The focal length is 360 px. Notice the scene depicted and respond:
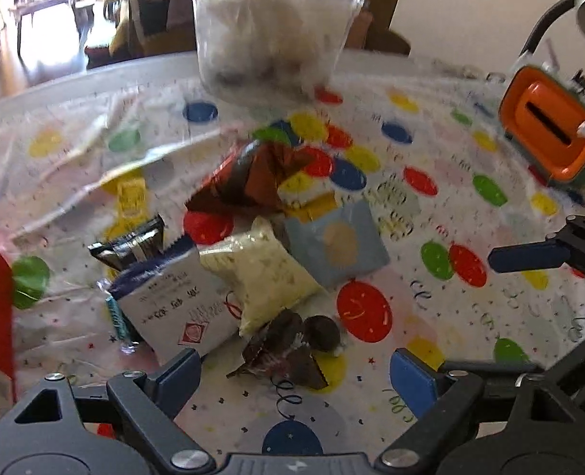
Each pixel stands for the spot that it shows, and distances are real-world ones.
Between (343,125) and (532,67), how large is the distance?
0.338 m

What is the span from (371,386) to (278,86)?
0.382m

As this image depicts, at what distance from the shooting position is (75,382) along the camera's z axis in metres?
0.193

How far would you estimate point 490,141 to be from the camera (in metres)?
0.486

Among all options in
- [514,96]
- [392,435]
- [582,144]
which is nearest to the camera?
[392,435]

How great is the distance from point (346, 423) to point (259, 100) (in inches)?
14.86

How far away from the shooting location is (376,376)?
23.2cm

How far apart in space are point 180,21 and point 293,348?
1.799 meters

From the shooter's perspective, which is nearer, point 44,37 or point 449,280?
point 449,280

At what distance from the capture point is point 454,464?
0.051m

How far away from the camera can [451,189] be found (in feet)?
1.261

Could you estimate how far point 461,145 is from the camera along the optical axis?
457 millimetres

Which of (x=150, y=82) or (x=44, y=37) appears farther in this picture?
(x=44, y=37)

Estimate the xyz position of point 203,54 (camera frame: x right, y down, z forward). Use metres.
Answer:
(-0.116, -0.242, 0.416)

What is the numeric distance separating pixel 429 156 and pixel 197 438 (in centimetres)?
39.4

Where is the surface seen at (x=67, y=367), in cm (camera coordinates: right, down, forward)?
(-15.5, 8.5, 19.7)

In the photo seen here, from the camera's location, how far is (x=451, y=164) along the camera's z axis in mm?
417

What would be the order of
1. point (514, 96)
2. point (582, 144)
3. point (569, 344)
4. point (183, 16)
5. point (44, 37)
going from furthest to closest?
point (44, 37), point (183, 16), point (514, 96), point (582, 144), point (569, 344)

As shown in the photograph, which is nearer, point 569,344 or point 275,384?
point 275,384

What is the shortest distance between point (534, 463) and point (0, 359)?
0.277 meters

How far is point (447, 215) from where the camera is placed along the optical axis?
0.354 meters

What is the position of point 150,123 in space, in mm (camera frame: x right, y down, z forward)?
(-162, -135, 377)

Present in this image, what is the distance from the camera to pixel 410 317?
268 mm
